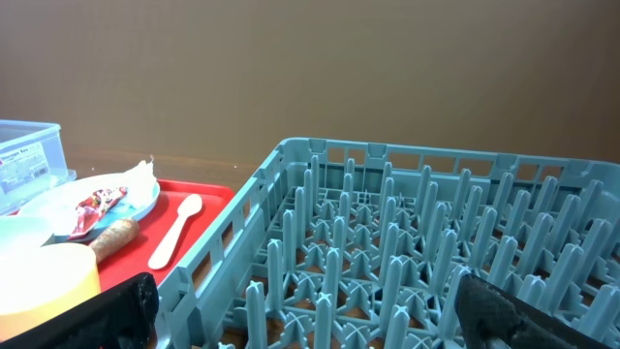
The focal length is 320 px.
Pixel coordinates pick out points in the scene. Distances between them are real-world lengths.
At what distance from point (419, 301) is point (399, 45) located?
41.1 cm

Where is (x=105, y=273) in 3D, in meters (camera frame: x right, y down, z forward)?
(-0.231, 0.115, 0.357)

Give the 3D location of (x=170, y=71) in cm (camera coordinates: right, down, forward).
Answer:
(-27.2, -20.3, 62.2)

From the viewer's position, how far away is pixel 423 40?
1.698ft

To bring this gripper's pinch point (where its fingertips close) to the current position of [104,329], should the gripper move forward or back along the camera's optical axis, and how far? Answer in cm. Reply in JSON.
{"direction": "back", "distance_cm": 2.4}

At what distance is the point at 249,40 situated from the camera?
57.0 centimetres

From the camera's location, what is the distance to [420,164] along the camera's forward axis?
48.0 cm

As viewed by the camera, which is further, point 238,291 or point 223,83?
point 223,83

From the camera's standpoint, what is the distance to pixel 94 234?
1.320 feet

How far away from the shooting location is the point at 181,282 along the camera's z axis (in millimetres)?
238

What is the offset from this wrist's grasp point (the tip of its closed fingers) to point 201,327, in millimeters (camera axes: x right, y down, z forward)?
(-88, 93, 165)

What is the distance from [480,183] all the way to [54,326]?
19.96 inches

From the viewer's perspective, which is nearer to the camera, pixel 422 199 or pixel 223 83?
pixel 422 199

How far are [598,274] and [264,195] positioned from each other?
399 mm

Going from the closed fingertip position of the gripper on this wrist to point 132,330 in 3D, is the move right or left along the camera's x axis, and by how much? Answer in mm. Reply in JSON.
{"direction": "left", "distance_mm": 46}

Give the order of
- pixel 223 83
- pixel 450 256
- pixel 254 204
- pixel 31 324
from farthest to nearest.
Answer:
pixel 223 83
pixel 254 204
pixel 450 256
pixel 31 324

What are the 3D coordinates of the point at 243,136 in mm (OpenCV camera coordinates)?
(-131, -77, 649)

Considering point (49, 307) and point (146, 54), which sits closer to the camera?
point (49, 307)

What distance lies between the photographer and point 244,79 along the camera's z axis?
601 mm

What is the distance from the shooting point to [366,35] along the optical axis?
0.530 metres

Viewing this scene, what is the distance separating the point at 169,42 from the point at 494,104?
0.605 meters

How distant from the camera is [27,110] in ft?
2.377

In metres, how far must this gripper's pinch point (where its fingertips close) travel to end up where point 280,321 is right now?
0.231

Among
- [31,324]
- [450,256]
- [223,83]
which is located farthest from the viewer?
[223,83]

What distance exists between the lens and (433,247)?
0.363m

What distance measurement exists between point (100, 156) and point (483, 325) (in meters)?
0.795

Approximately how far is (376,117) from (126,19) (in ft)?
1.682
